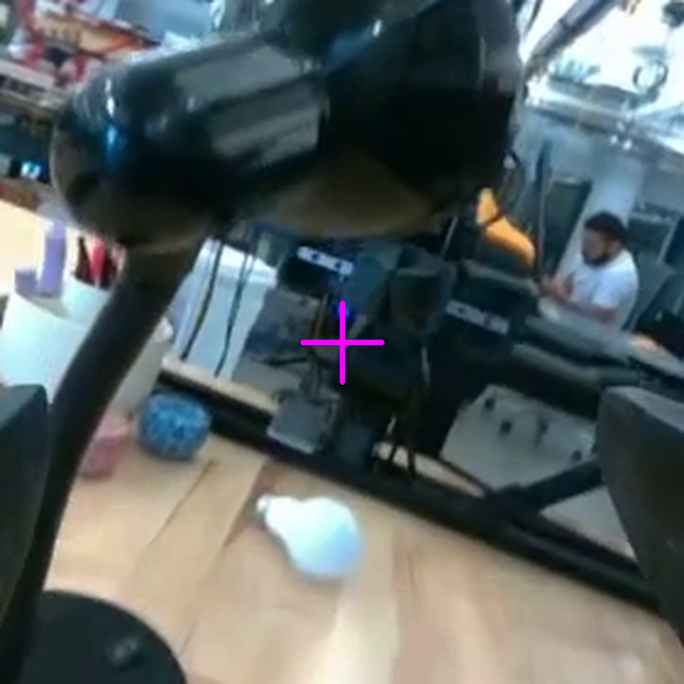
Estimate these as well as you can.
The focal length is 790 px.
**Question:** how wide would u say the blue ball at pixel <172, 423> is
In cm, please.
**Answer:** 6.5 centimeters

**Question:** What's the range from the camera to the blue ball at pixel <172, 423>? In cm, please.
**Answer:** 72.1 centimeters

